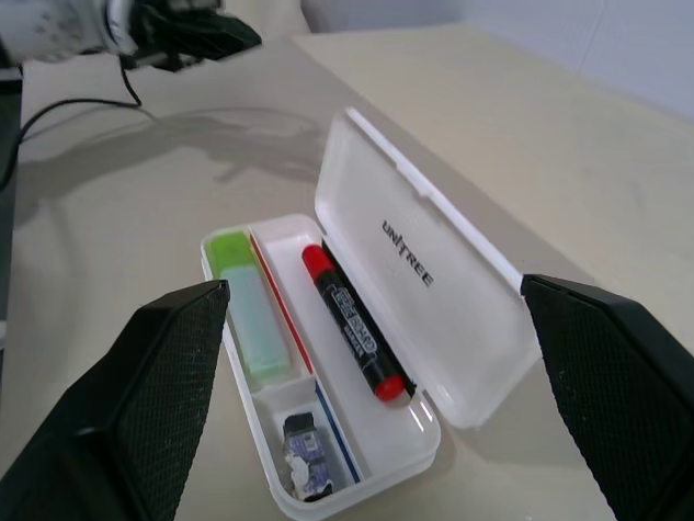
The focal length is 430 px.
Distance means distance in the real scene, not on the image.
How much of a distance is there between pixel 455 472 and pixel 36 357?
9.74 inches

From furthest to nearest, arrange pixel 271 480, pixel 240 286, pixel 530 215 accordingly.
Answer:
pixel 530 215, pixel 240 286, pixel 271 480

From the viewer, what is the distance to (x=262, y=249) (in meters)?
0.324

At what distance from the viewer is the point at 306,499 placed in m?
0.203

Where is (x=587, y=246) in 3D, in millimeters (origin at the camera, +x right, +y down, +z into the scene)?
(205, -12, 368)

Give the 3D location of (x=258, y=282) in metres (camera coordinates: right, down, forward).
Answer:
(-0.060, 0.015, 0.289)

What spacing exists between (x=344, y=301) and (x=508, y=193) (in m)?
0.236

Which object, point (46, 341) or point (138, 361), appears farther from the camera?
point (46, 341)

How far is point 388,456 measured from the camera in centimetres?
21.9

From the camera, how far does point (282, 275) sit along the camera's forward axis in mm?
308

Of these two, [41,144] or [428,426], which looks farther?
[41,144]

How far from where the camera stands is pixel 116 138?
432 millimetres

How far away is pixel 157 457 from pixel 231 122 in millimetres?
460

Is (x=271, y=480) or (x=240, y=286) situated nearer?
(x=271, y=480)

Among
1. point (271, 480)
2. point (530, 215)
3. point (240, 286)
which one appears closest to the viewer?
point (271, 480)

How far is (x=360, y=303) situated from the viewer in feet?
0.899

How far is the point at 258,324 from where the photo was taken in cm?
26.6

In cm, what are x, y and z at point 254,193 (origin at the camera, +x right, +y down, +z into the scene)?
(-8.2, -6.0, 38.4)

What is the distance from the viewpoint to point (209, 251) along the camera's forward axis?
30.7 centimetres

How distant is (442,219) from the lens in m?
0.211

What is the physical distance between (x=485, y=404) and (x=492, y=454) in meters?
0.034

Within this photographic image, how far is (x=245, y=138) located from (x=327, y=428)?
1.070ft

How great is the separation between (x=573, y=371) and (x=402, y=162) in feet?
0.558
